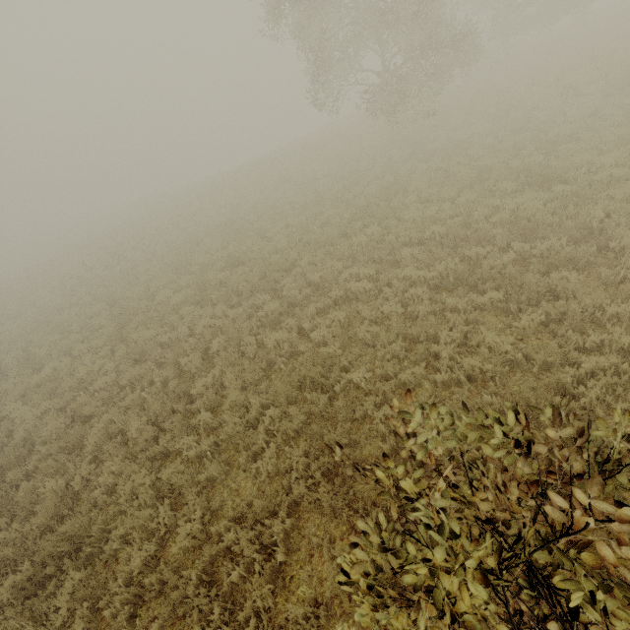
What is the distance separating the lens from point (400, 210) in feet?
37.4

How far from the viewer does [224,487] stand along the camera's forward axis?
5.52 meters

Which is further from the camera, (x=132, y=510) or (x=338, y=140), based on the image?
(x=338, y=140)

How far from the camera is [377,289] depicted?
818cm

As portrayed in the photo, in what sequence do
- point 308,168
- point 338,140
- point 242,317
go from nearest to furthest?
point 242,317, point 308,168, point 338,140

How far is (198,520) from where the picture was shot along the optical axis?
475 centimetres

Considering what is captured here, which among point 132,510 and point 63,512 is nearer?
point 132,510

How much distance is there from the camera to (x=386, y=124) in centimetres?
2195

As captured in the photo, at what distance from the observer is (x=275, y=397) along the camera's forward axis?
6332 mm

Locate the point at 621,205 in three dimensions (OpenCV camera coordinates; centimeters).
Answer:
(662, -237, 680)

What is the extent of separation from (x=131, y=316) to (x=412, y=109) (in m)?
16.9

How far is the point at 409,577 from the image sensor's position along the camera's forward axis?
193 cm

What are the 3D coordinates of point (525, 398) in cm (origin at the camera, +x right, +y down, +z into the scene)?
(288, 114, 432)

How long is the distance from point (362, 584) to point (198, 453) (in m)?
4.70

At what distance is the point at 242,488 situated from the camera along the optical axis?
17.7ft

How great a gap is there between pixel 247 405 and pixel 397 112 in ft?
56.5

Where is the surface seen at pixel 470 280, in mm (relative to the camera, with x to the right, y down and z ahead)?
(3380, -762, 6867)

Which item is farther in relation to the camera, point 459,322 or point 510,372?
point 459,322

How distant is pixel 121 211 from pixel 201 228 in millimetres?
32801

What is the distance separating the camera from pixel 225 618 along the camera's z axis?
12.5ft

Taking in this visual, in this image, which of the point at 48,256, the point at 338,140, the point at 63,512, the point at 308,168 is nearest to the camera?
the point at 63,512

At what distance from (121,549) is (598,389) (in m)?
7.70
